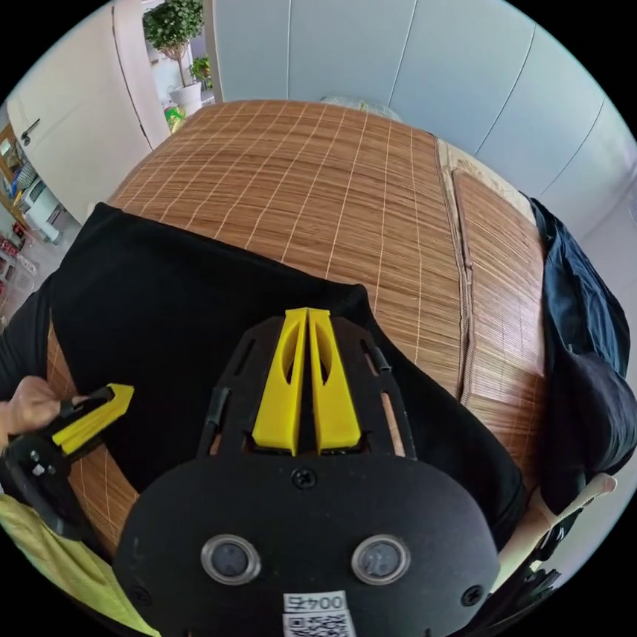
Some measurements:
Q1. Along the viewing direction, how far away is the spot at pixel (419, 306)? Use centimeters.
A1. 31 cm.

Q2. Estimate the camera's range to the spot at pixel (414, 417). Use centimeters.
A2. 23 cm.

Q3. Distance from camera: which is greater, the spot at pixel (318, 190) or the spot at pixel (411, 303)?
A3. The spot at pixel (318, 190).

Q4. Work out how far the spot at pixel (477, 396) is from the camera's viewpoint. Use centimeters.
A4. 27 cm.

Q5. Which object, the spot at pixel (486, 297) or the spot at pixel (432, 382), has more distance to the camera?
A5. The spot at pixel (486, 297).

